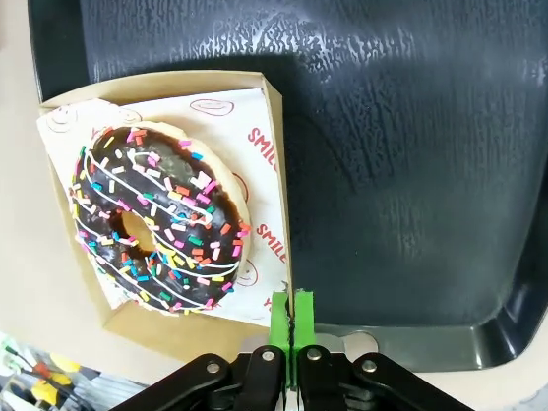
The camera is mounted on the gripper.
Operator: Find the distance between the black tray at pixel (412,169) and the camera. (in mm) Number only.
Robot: 164
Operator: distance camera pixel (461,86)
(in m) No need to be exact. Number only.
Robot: 0.14
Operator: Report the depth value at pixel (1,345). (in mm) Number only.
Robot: 587
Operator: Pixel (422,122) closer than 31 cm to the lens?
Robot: yes
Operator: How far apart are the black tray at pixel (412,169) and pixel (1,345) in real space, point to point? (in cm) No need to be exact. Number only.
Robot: 86
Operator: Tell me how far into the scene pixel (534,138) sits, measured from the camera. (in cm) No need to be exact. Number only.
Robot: 14
